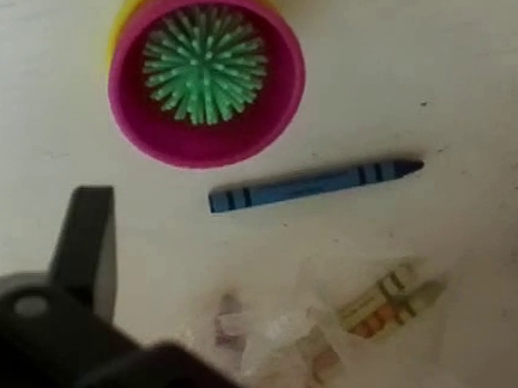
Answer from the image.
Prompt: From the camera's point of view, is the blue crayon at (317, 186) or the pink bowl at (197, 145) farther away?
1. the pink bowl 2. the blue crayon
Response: 2.

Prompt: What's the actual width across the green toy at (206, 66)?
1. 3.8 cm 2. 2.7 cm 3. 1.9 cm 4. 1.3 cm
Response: 1.

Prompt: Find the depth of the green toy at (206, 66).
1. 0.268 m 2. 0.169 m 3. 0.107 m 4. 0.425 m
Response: 1.

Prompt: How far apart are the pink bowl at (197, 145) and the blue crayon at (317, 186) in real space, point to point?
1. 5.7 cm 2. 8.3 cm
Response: 2.

